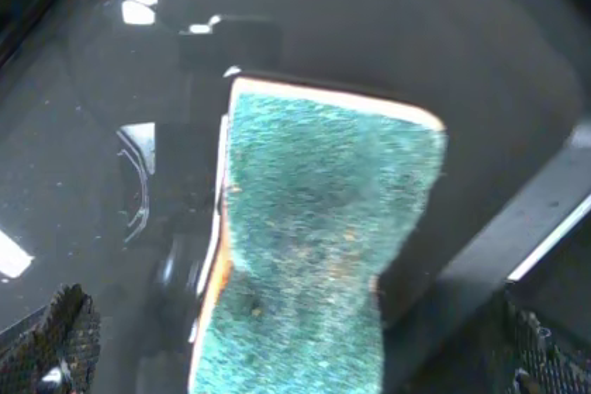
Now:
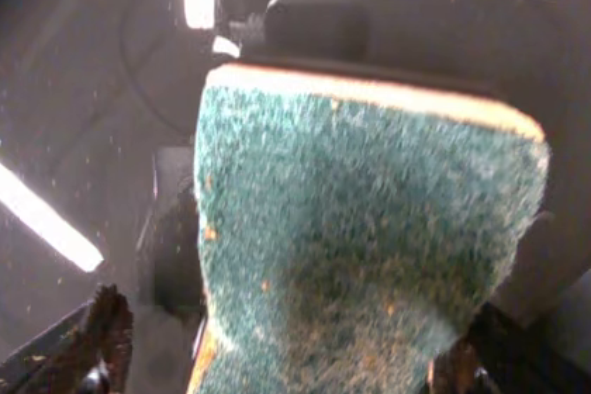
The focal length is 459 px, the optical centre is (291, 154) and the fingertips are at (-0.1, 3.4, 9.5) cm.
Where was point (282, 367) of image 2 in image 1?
[280, 278]
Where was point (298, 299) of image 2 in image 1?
[292, 230]
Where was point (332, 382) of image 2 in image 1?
[313, 286]
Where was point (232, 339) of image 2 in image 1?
[246, 263]
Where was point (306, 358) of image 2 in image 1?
[296, 270]
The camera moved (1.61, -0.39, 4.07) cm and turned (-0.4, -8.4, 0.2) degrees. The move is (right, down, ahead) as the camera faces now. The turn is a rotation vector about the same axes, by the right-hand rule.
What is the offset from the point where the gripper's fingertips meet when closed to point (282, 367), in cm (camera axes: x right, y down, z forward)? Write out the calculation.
Same point in image 1: (280, 278)
Lens distortion: small
Corrected for the turn = (280, 278) rotated by (0.4, 8.4, -0.2) degrees = (348, 275)
Parallax in y = 275 − 367 = -92 px
Pixels from centre = 275 − 154 = 121 px
Depth = (focal length × move down − pixels from centre × move ahead) / parallax = (459 × (-0.39) − 121 × 4.07) / (-92) = (-179.01 − 492.47) / (-92) = -671.48 / (-92) = 7.3 cm
Right of the camera = (x − centre x) × depth / focal length = (282 − 291) × 7.3 / 459 = -0.1 cm
Down from the camera = (y − centre y) × depth / focal length = (367 − 154) × 7.3 / 459 = 3.4 cm
Offset = (right, down, depth) − fingertips = (-0.1, 3.4, 7.3) − (-0.1, 3.4, 9.5) = (0.0, 0.0, -2.2) cm
Would closing now pinch that exact spot? yes
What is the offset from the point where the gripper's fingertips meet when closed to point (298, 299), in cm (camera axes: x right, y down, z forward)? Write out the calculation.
Same point in image 1: (292, 230)
Lens distortion: small
Corrected for the turn = (292, 230) rotated by (0.4, 8.4, -0.2) degrees = (360, 227)
Parallax in y = 227 − 299 = -72 px
Pixels from centre = 227 − 154 = 73 px
Depth = (focal length × move down − pixels from centre × move ahead) / parallax = (459 × (-0.39) − 73 × 4.07) / (-72) = (-179.01 − 297.11) / (-72) = -476.12 / (-72) = 6.6 cm
Right of the camera = (x − centre x) × depth / focal length = (298 − 291) × 6.6 / 459 = 0.1 cm
Down from the camera = (y − centre y) × depth / focal length = (299 − 154) × 6.6 / 459 = 2.1 cm
Offset = (right, down, depth) − fingertips = (0.1, 2.1, 6.6) − (-0.1, 3.4, 9.5) = (0.2, -1.3, -2.9) cm
Would closing now pinch that exact spot? no
